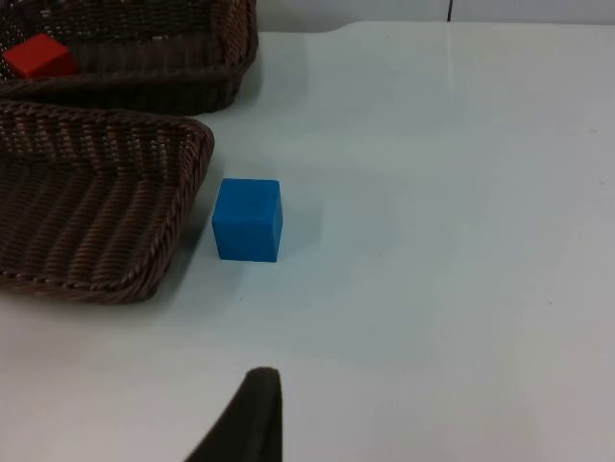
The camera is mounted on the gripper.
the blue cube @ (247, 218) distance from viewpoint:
0.46m.
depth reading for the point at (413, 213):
0.52m.
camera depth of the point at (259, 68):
0.68m.
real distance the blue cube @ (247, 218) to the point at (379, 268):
0.12m.
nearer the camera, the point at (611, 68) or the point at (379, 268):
The point at (379, 268).
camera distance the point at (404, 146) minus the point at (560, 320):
0.13m.
